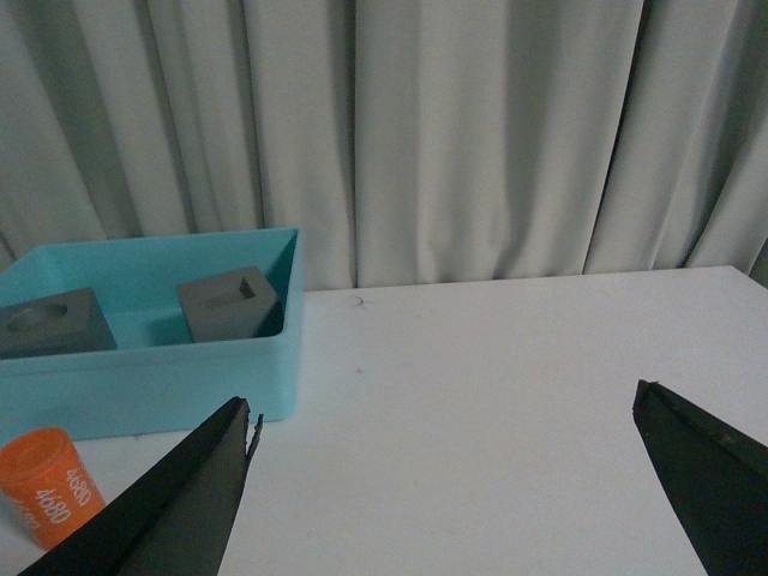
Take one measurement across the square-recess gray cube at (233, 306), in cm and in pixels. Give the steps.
Actual size ≈ 8.7 cm
Edge pixels: (187, 319), (276, 296)
Apparent size = √((276 - 187)² + (319 - 296)²) = 92 px
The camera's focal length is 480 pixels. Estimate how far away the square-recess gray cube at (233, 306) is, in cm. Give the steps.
Distance from the camera = focal length · actual size / apparent size = 480 · 8.7 / 92 = 45.4 cm
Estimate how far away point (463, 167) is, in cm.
58.5
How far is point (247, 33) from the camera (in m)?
0.478
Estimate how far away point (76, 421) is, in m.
0.424
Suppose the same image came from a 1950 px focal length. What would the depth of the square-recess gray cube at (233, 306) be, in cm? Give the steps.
Distance from the camera = focal length · actual size / apparent size = 1950 · 8.7 / 92 = 184.4 cm
